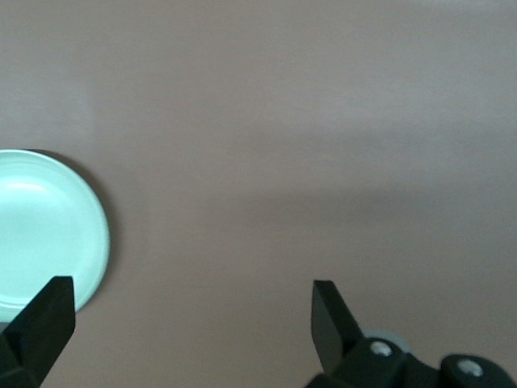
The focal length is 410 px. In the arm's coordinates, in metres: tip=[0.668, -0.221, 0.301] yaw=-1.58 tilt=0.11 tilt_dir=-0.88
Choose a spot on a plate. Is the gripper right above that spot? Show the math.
Plate: pixel (11, 238)
Going straight down, the gripper lands at: (188, 199)
Offset right in the picture ~ -0.198 m
Offset up in the picture ~ -0.038 m
Picture right, in the arm's axes = (cos(yaw), sin(yaw)) = (cos(-1.58), sin(-1.58)) = (-0.009, -1.000)
Picture up, in the arm's axes = (-sin(yaw), cos(yaw)) = (1.000, -0.009)
Move = offset right * picture right + offset up * picture up = -0.198 * (-0.009, -1.000) + (-0.038) * (1.000, -0.009) = (-0.036, 0.198) m
New position = tip + move = (0.668, -0.221) + (-0.036, 0.198) = (0.632, -0.023) m
Length of the move = sqrt((-0.036)**2 + 0.198**2) = 0.201 m
Lined up (within 0.02 m)? 0.201 >= 0.02, so no
